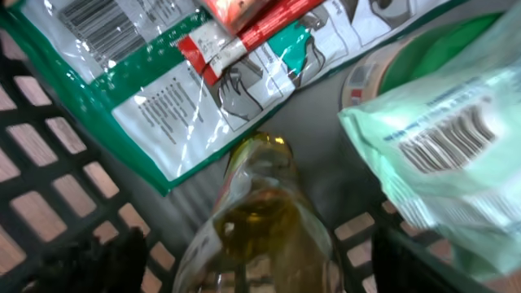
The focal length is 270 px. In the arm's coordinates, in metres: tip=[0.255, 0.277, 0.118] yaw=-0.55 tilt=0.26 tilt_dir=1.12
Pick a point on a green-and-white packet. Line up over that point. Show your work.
Green-and-white packet: pixel (138, 98)
Going straight down, the gripper lands at: (263, 171)
Error right in the picture ~ -0.079 m
Error up in the picture ~ 0.048 m
Picture right, in the arm's axes = (cos(yaw), sin(yaw)) = (cos(-0.55), sin(-0.55)) = (0.853, -0.523)
Picture up, in the arm's axes = (-sin(yaw), cos(yaw)) = (0.523, 0.853)
Move = error right * picture right + error up * picture up = -0.079 * (0.853, -0.523) + 0.048 * (0.523, 0.853) = (-0.042, 0.082) m
Goal = tip + move = (0.255, 0.277) + (-0.042, 0.082) = (0.213, 0.359) m
Length of the move = sqrt((-0.042)**2 + 0.082**2) = 0.092 m
Lined up to begin with (within 0.02 m)? 0.092 >= 0.02, so no
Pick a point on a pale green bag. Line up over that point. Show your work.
Pale green bag: pixel (440, 146)
Going straight down, the gripper lands at: (263, 171)
Error right in the picture ~ 0.051 m
Error up in the picture ~ 0.038 m
Picture right, in the arm's axes = (cos(yaw), sin(yaw)) = (cos(-0.55), sin(-0.55)) = (0.853, -0.523)
Picture up, in the arm's axes = (-sin(yaw), cos(yaw)) = (0.523, 0.853)
Move = error right * picture right + error up * picture up = 0.051 * (0.853, -0.523) + 0.038 * (0.523, 0.853) = (0.063, 0.006) m
Goal = tip + move = (0.255, 0.277) + (0.063, 0.006) = (0.318, 0.283) m
Length of the move = sqrt(0.063**2 + 0.006**2) = 0.063 m
Lined up to begin with (within 0.02 m)? 0.063 >= 0.02, so no
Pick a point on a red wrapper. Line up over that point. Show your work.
Red wrapper: pixel (273, 21)
Going straight down, the gripper lands at: (263, 171)
Error right in the picture ~ 0.005 m
Error up in the picture ~ 0.093 m
Picture right, in the arm's axes = (cos(yaw), sin(yaw)) = (cos(-0.55), sin(-0.55)) = (0.853, -0.523)
Picture up, in the arm's axes = (-sin(yaw), cos(yaw)) = (0.523, 0.853)
Move = error right * picture right + error up * picture up = 0.005 * (0.853, -0.523) + 0.093 * (0.523, 0.853) = (0.053, 0.077) m
Goal = tip + move = (0.255, 0.277) + (0.053, 0.077) = (0.308, 0.354) m
Length of the move = sqrt(0.053**2 + 0.077**2) = 0.093 m
Lined up to begin with (within 0.02 m)? 0.093 >= 0.02, so no
